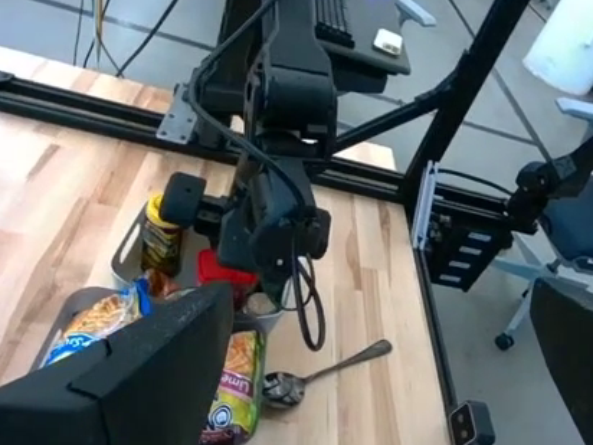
* **farther-by the spot at (446, 162) vs the spot at (232, 388):** 2206 mm
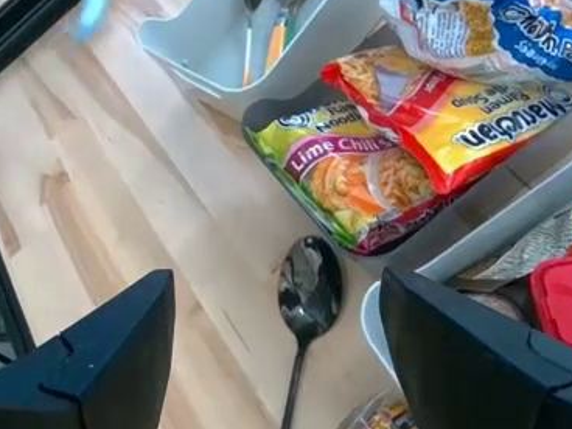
* **farther-by the spot at (311, 272) vs the spot at (493, 50):** 71 mm
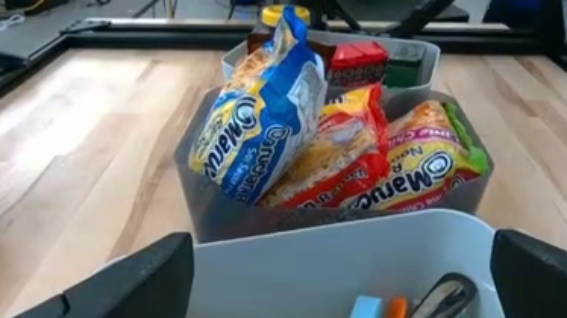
* **farther-by the spot at (413, 52) vs the spot at (519, 315):** 380 mm
